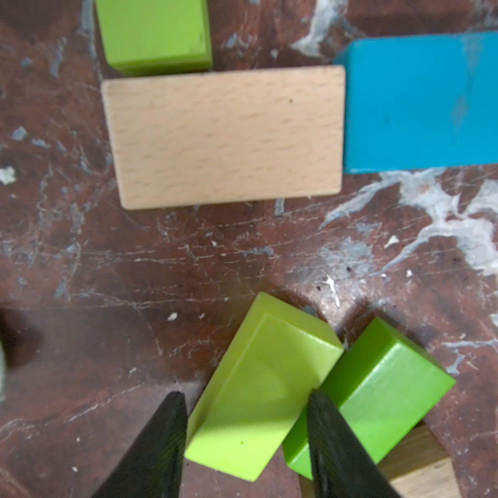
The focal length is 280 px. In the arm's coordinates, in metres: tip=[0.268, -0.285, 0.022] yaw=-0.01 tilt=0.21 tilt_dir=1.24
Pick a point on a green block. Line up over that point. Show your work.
Green block: at (285, 348)
Going straight down, the gripper lands at: (246, 405)
Gap right in the image ≈ 0.012 m
Gap up in the image ≈ 0.022 m
Image right, in the arm's axes = (cos(yaw), sin(yaw)) = (cos(-0.01), sin(-0.01)) = (1.000, -0.010)
Image up, in the arm's axes = (-sin(yaw), cos(yaw)) = (0.010, 1.000)
Move = gap right * image right + gap up * image up = 0.012 * (1.000, -0.010) + 0.022 * (0.010, 1.000) = (0.012, 0.022) m
Goal = tip + move = (0.268, -0.285) + (0.012, 0.022) = (0.280, -0.263) m
Distance to move = sqrt(0.012^2 + 0.022^2) = 0.025 m
Lined up to begin with (within 0.02 m)? 0.025 >= 0.02, so no
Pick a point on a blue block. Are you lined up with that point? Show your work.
Blue block: at (451, 99)
Going straight down, the gripper lands at: (246, 405)
Gap right in the image ≈ 0.053 m
Gap up in the image ≈ 0.090 m
Image right, in the arm's axes = (cos(yaw), sin(yaw)) = (cos(-0.01), sin(-0.01)) = (1.000, -0.010)
Image up, in the arm's axes = (-sin(yaw), cos(yaw)) = (0.010, 1.000)
Move = gap right * image right + gap up * image up = 0.053 * (1.000, -0.010) + 0.090 * (0.010, 1.000) = (0.054, 0.089) m
Goal = tip + move = (0.268, -0.285) + (0.054, 0.089) = (0.322, -0.196) m
Distance to move = sqrt(0.054^2 + 0.089^2) = 0.104 m
Lined up (within 0.02 m)? 0.104 >= 0.02, so no
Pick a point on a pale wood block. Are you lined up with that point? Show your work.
Pale wood block: at (238, 135)
Going straight down, the gripper lands at: (246, 405)
Gap right in the image ≈ -0.002 m
Gap up in the image ≈ 0.081 m
Image right, in the arm's axes = (cos(yaw), sin(yaw)) = (cos(-0.01), sin(-0.01)) = (1.000, -0.010)
Image up, in the arm's axes = (-sin(yaw), cos(yaw)) = (0.010, 1.000)
Move = gap right * image right + gap up * image up = -0.002 * (1.000, -0.010) + 0.081 * (0.010, 1.000) = (-0.001, 0.081) m
Goal = tip + move = (0.268, -0.285) + (-0.001, 0.081) = (0.267, -0.204) m
Distance to move = sqrt((-0.001)^2 + 0.081^2) = 0.081 m
Lined up (within 0.02 m)? 0.081 >= 0.02, so no
